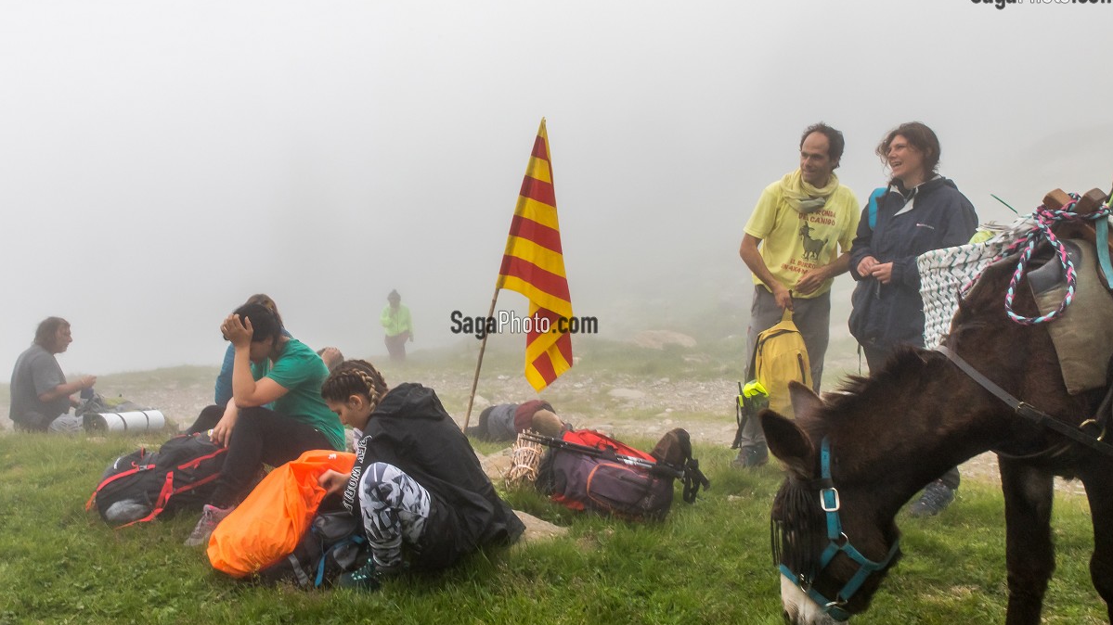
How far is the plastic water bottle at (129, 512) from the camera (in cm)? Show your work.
Opposite edges: (103, 517), (148, 507)
Actual size ≈ 37.4 cm
Size in the image = √((148 − 103)² + (517 − 507)²) = 46 px
Focal length ≈ 760 px
Distance from the camera = focal length × actual size ÷ size in the image = 760 × 37.4 ÷ 46 = 617.9 cm
